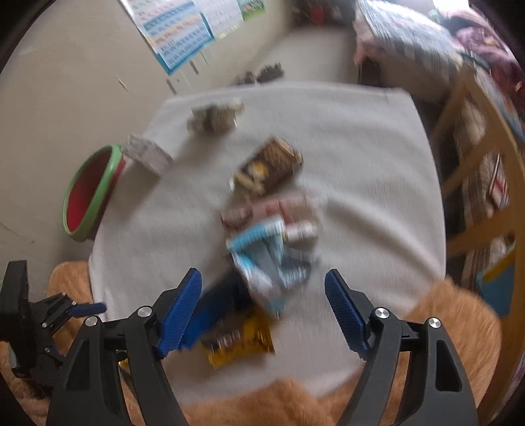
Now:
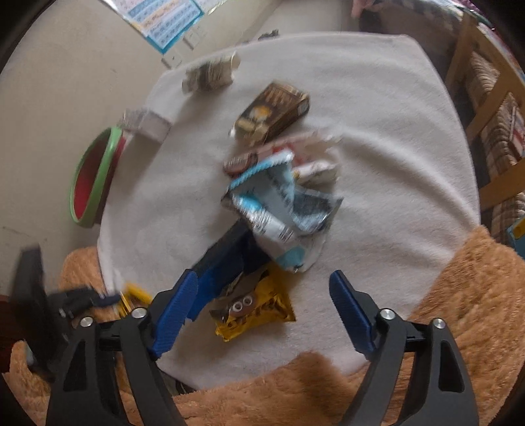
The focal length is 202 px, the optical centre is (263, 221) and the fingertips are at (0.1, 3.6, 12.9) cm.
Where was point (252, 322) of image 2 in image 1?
[237, 353]
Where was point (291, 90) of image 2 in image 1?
[288, 150]
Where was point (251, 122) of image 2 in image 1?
[250, 179]
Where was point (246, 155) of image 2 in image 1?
[242, 212]
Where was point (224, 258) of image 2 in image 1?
[217, 294]
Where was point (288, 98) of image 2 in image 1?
[285, 158]
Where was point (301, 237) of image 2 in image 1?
[284, 293]
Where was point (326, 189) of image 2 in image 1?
[308, 248]
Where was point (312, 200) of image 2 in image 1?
[296, 261]
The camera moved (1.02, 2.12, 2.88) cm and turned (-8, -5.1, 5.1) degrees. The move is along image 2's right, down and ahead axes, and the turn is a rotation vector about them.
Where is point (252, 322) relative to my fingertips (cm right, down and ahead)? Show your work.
In image 1: (237, 353)
Lens distortion: too large to triangulate
Depth ≈ 15.8 cm
Right of the camera ≈ -1.0 cm
Down from the camera ≈ 8.8 cm
Offset = (right, down, depth) - fingertips = (-1.0, 8.8, 15.8) - (0.1, 3.6, 12.9) = (-1.1, 5.2, 2.9) cm
Would closing now pinch that exact spot? no
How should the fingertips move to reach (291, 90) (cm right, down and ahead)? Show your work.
In image 1: (288, 150)
Lens distortion: too large to triangulate
Depth ≈ 18.1 cm
Right of the camera ≈ 3.0 cm
Down from the camera ≈ -13.9 cm
Offset = (right, down, depth) - fingertips = (3.0, -13.9, 18.1) - (0.1, 3.6, 12.9) = (2.9, -17.5, 5.2) cm
Would closing now pinch that exact spot? no
